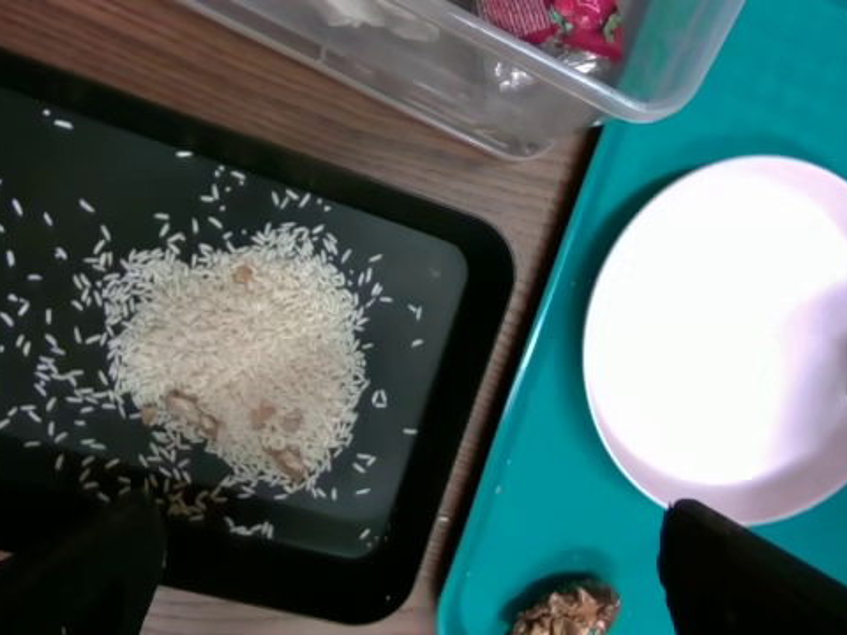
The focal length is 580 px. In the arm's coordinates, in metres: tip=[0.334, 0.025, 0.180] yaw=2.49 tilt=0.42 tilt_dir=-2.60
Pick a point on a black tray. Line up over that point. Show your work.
Black tray: pixel (309, 572)
Spot straight below the gripper: (350, 364)
Gap right in the picture ≈ -0.020 m
Gap up in the picture ≈ -0.101 m
Picture right, in the arm's axes = (cos(yaw), sin(yaw)) = (cos(2.49), sin(2.49)) = (-0.795, 0.606)
Picture up, in the arm's axes = (-sin(yaw), cos(yaw)) = (-0.606, -0.795)
Move = gap right × picture right + gap up × picture up = -0.020 × (-0.795, 0.606) + (-0.101) × (-0.606, -0.795) = (0.077, 0.068) m
Target = tip + move = (0.334, 0.025) + (0.077, 0.068) = (0.411, 0.093) m
Length of the move = √(0.077² + 0.068²) = 0.103 m
Lined up to begin with (within 0.02 m)? 0.103 ≥ 0.02, so no
